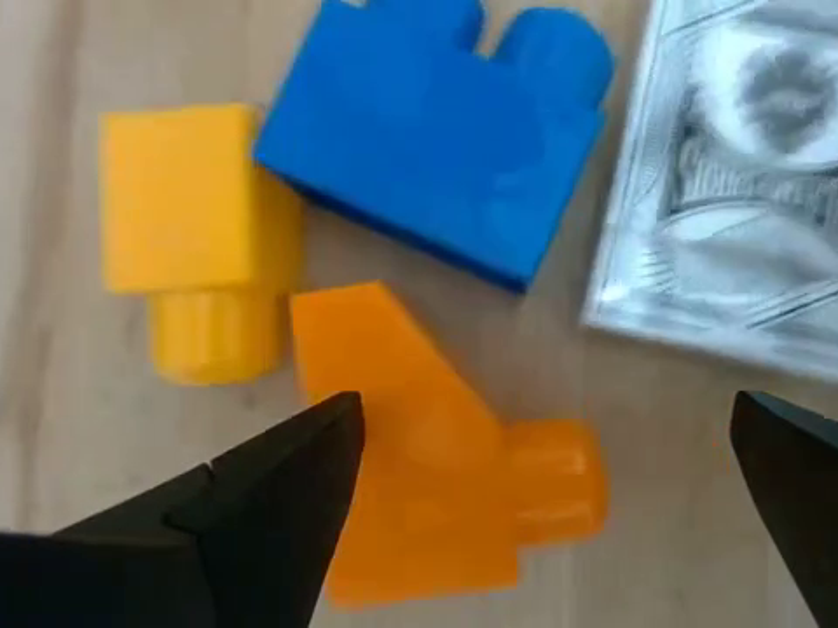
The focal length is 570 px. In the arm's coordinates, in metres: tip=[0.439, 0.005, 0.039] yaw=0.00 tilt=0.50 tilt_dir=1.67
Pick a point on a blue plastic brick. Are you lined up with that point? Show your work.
Blue plastic brick: pixel (433, 135)
Where the gripper would land: (544, 412)
Gap right in the picture ≈ -0.022 m
Gap up in the picture ≈ 0.055 m
Picture right, in the arm's axes = (cos(yaw), sin(yaw)) = (cos(0.00), sin(0.00)) = (1.000, 0.000)
Picture up, in the arm's axes = (-sin(yaw), cos(yaw)) = (0.000, 1.000)
Move = gap right * picture right + gap up * picture up = -0.022 * (1.000, 0.000) + 0.055 * (0.000, 1.000) = (-0.022, 0.055) m
Target = tip + move = (0.439, 0.005) + (-0.022, 0.055) = (0.417, 0.060) m
Length of the move = sqrt((-0.022)^2 + 0.055^2) = 0.059 m
Lined up (within 0.02 m)? 0.059 >= 0.02, so no
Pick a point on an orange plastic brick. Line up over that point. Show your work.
Orange plastic brick: pixel (437, 457)
Where the gripper would land: (544, 412)
Gap right in the picture ≈ -0.021 m
Gap up in the picture ≈ -0.009 m
Picture right, in the arm's axes = (cos(yaw), sin(yaw)) = (cos(0.00), sin(0.00)) = (1.000, 0.000)
Picture up, in the arm's axes = (-sin(yaw), cos(yaw)) = (0.000, 1.000)
Move = gap right * picture right + gap up * picture up = -0.021 * (1.000, 0.000) + (-0.009) * (0.000, 1.000) = (-0.021, -0.009) m
Target = tip + move = (0.439, 0.005) + (-0.021, -0.009) = (0.418, -0.004) m
Length of the move = sqrt((-0.021)^2 + (-0.009)^2) = 0.023 m
Lined up before moving (within 0.02 m)? 0.023 >= 0.02, so no
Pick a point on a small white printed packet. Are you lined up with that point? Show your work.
Small white printed packet: pixel (783, 189)
Where the gripper would land: (544, 412)
Gap right in the picture ≈ 0.053 m
Gap up in the picture ≈ 0.048 m
Picture right, in the arm's axes = (cos(yaw), sin(yaw)) = (cos(0.00), sin(0.00)) = (1.000, 0.000)
Picture up, in the arm's axes = (-sin(yaw), cos(yaw)) = (0.000, 1.000)
Move = gap right * picture right + gap up * picture up = 0.053 * (1.000, 0.000) + 0.048 * (0.000, 1.000) = (0.053, 0.048) m
Target = tip + move = (0.439, 0.005) + (0.053, 0.048) = (0.492, 0.053) m
Length of the move = sqrt(0.053^2 + 0.048^2) = 0.072 m
Lined up (within 0.02 m)? 0.072 >= 0.02, so no
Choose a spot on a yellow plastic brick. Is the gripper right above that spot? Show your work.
Yellow plastic brick: pixel (194, 231)
Where the gripper would land: (544, 412)
Gap right in the picture ≈ -0.072 m
Gap up in the picture ≈ 0.036 m
Picture right, in the arm's axes = (cos(yaw), sin(yaw)) = (cos(0.00), sin(0.00)) = (1.000, 0.000)
Picture up, in the arm's axes = (-sin(yaw), cos(yaw)) = (0.000, 1.000)
Move = gap right * picture right + gap up * picture up = -0.072 * (1.000, 0.000) + 0.036 * (0.000, 1.000) = (-0.072, 0.036) m
Target = tip + move = (0.439, 0.005) + (-0.072, 0.036) = (0.367, 0.041) m
Length of the move = sqrt((-0.072)^2 + 0.036^2) = 0.080 m
Lined up (within 0.02 m)? 0.080 >= 0.02, so no
